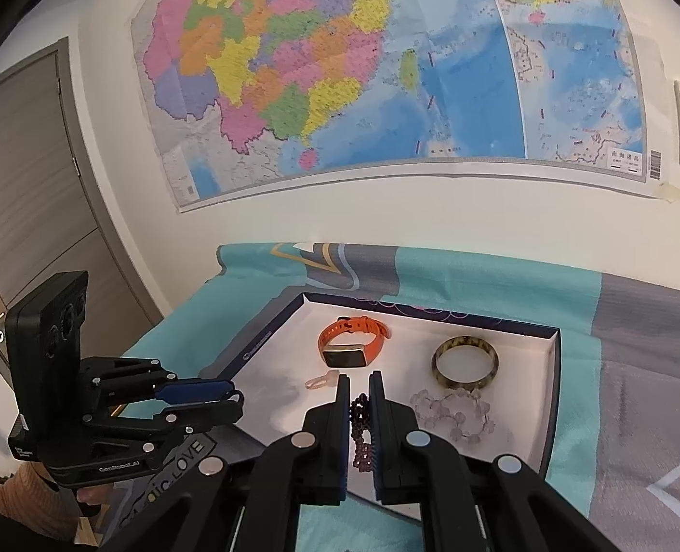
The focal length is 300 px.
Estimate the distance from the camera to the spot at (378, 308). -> 31.6 centimeters.
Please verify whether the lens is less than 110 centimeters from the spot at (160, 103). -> yes
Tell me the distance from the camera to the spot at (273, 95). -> Looks like 35.8 centimeters.
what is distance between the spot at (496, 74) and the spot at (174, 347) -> My estimate is 54.6 centimeters.
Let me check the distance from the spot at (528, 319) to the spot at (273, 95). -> ~44.2 centimeters
